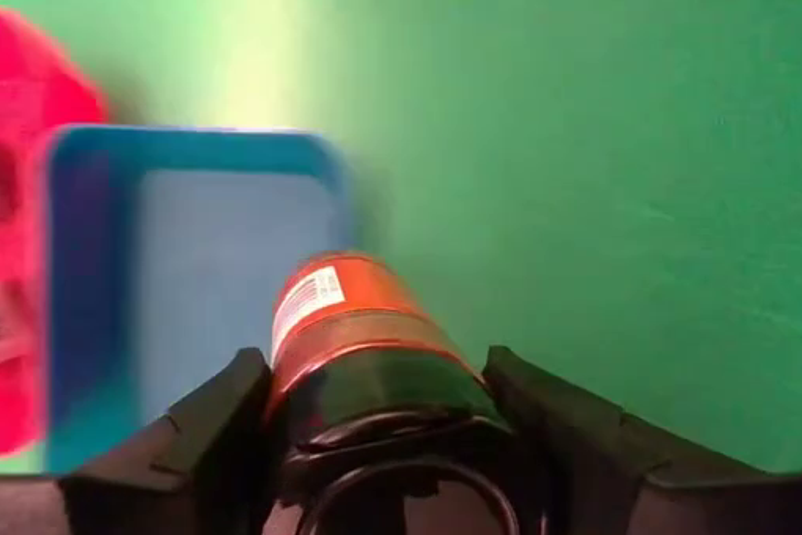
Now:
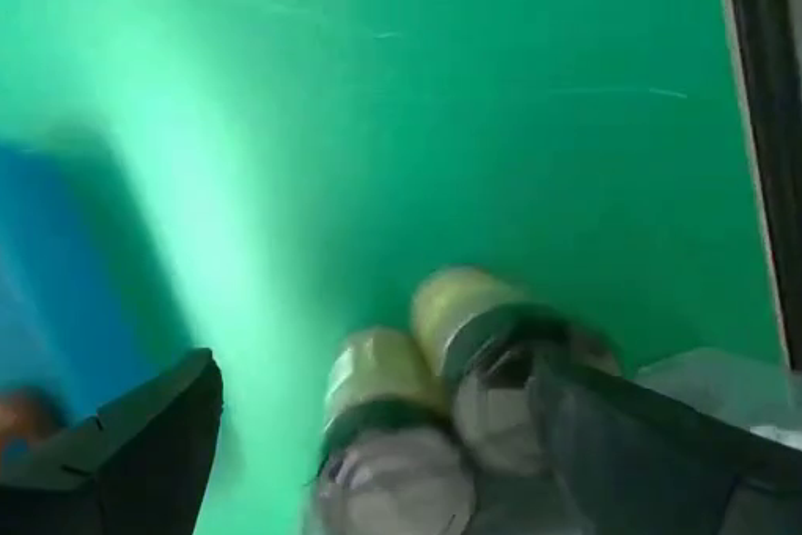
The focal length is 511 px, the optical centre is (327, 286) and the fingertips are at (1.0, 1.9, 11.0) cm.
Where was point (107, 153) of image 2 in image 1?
[378, 196]
